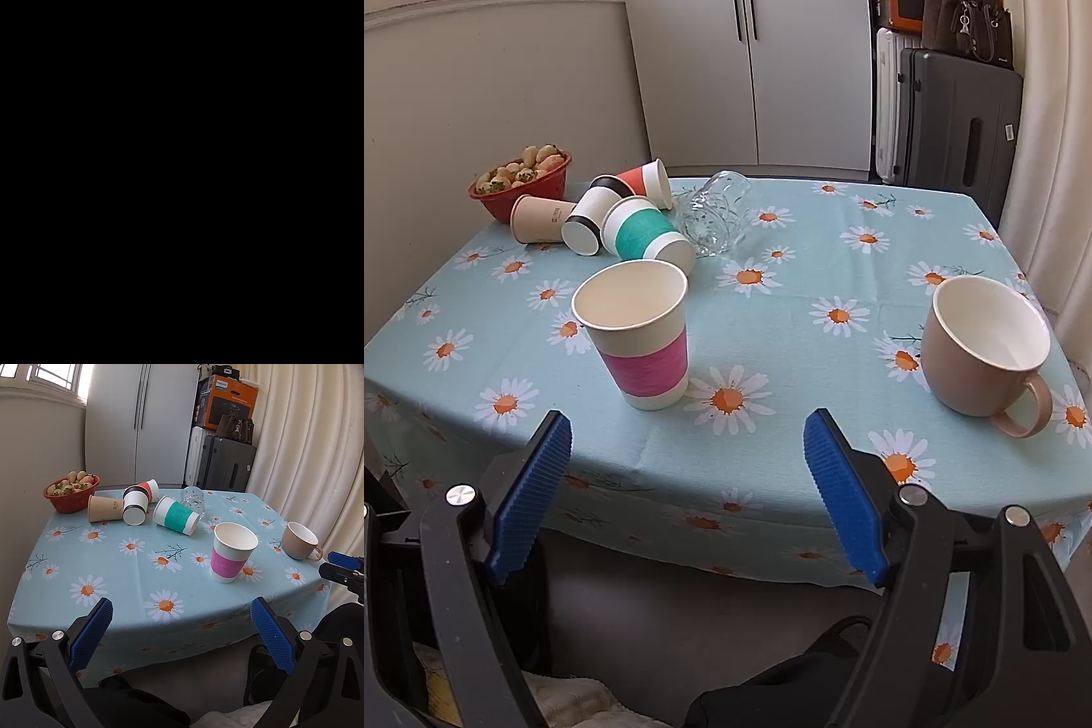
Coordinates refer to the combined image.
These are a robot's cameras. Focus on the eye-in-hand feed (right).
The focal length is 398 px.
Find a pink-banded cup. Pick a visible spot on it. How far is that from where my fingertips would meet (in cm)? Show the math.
Where the fingertips would meet: at (688, 427), depth ≈ 12.9 cm
Pink-banded cup: at (639, 333), depth ≈ 23.3 cm
Ahead = object depth − fingertip depth = 23.3 − 12.9 = 10.4 cm
Right of the fingertips ≈ -2.7 cm
Down from the fingertips ≈ -2.7 cm
Total distance = √(ahead² + right² + down²) = √(10.4² + (-2.7)² + (-2.7)²) = 11.1 cm
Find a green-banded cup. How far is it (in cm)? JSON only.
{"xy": [642, 230], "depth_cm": 39.2}
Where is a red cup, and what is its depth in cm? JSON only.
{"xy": [647, 182], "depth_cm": 51.0}
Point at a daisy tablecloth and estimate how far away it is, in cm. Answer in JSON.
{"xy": [819, 289], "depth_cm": 37.7}
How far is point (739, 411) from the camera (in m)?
0.283
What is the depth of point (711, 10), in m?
1.262
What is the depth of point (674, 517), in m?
0.281
